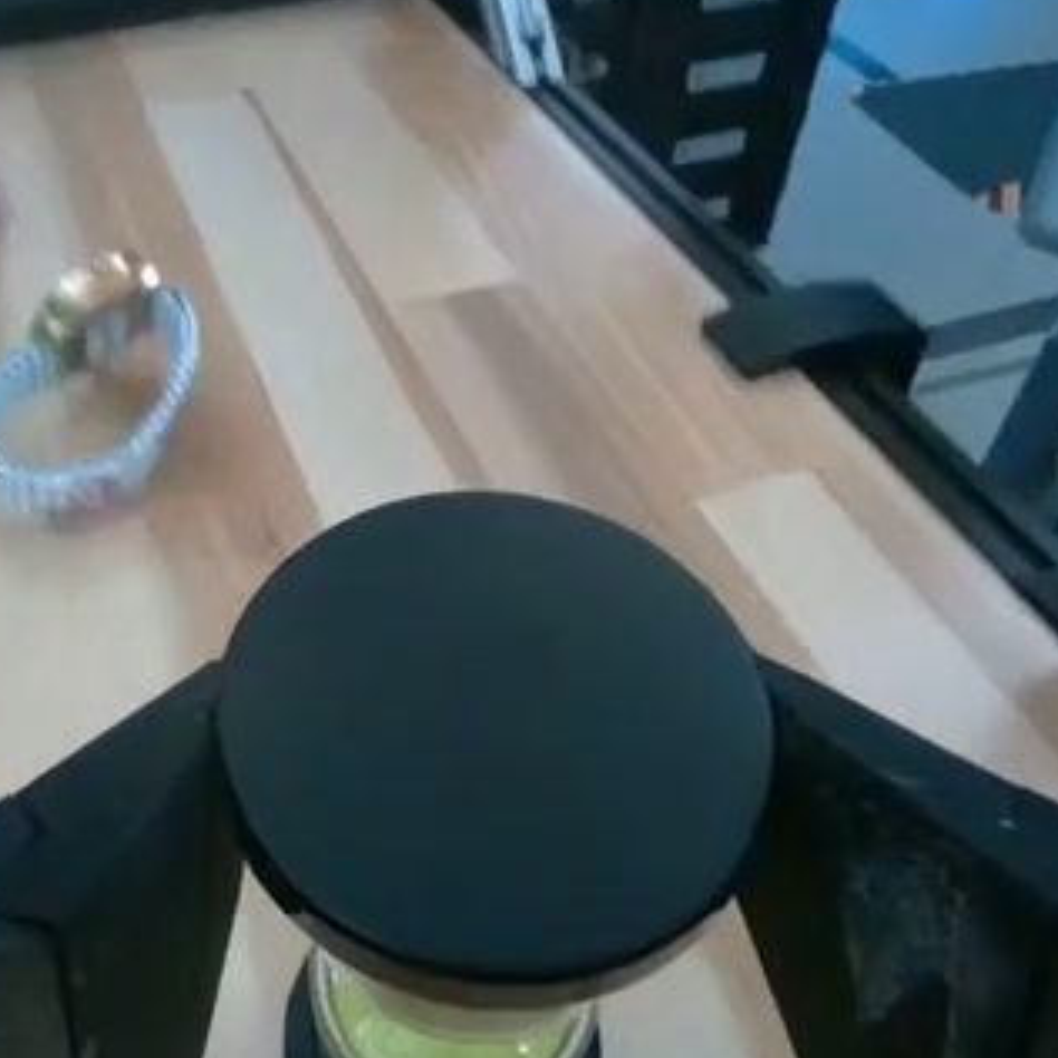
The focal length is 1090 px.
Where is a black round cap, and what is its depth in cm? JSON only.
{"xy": [497, 734], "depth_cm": 8.6}
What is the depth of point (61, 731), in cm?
22.3
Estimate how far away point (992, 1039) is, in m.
0.063
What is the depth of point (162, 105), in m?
0.419
